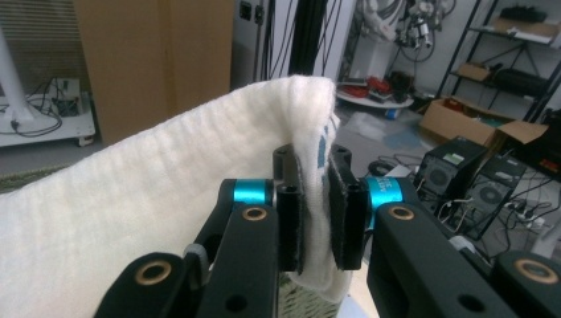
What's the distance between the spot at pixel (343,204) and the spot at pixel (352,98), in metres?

Roughly 2.681m.

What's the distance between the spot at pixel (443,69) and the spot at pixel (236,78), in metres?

Roughly 1.998m.

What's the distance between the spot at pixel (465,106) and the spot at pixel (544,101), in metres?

Roughly 0.518m.

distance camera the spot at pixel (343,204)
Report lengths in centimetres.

I'd say 8.0cm.

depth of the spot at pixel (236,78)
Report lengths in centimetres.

Estimated at 226.5cm.

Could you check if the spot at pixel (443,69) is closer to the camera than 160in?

yes

